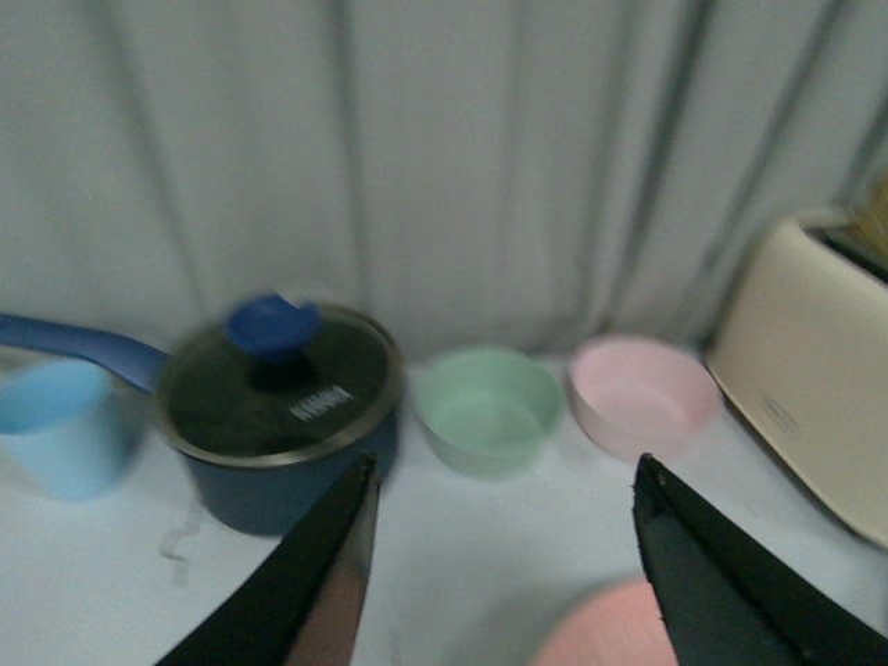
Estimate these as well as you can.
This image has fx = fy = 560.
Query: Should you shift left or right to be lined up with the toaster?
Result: right
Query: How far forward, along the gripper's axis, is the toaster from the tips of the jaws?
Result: about 287 millimeters
